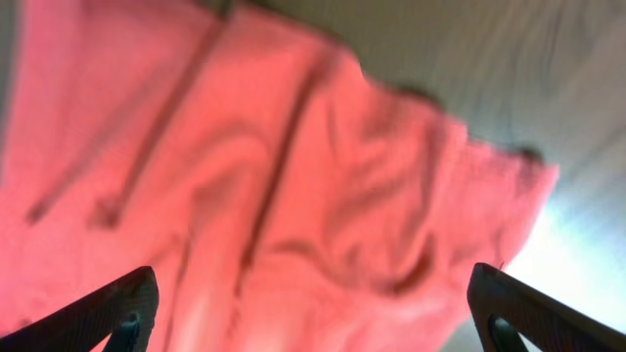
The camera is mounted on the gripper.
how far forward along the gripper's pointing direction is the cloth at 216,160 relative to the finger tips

0.143 m ahead.

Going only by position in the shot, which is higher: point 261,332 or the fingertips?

The fingertips are higher in the shot.

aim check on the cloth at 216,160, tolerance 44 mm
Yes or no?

No.

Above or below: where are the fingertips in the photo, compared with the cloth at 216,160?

In the photo, the fingertips are below the cloth at 216,160.

